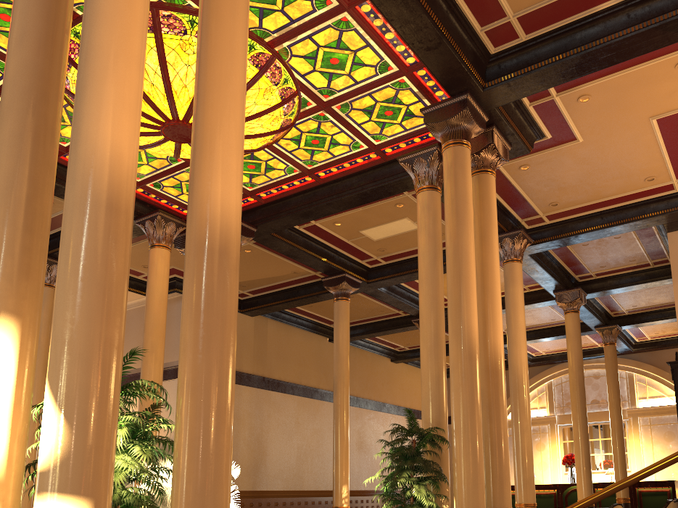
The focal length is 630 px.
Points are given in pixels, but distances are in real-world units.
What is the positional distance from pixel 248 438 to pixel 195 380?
12.7 metres

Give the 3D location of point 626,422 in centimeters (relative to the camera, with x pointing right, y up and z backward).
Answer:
(1029, -589, -2110)

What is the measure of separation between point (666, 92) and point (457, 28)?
10.5 ft

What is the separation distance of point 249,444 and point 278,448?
113 centimetres

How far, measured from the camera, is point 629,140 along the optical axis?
9.58 metres

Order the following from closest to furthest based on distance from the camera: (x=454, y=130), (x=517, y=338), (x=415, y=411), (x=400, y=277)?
(x=454, y=130) < (x=517, y=338) < (x=400, y=277) < (x=415, y=411)

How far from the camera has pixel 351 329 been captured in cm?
1909

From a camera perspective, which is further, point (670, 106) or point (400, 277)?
point (400, 277)

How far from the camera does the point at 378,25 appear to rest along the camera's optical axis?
750 centimetres

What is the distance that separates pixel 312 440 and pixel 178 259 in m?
7.06

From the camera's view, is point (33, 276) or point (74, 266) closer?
point (74, 266)

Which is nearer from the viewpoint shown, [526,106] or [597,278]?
[526,106]

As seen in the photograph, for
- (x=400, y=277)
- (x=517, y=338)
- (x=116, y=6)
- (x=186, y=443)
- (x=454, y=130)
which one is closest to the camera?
(x=186, y=443)

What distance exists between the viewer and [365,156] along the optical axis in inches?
394

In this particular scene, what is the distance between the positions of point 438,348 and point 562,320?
1166 cm

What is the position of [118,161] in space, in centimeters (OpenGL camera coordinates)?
(-118, 48, -362)

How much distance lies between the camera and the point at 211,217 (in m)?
4.18

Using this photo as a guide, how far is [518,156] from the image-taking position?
9.42 meters

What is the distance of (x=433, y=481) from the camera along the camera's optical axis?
7.34 meters

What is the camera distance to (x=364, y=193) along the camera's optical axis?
10520 mm

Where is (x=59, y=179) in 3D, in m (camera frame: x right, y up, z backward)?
(-4.28, 1.09, -10.31)

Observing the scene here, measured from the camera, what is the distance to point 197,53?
4.73 meters

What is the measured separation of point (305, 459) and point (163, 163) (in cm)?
1029
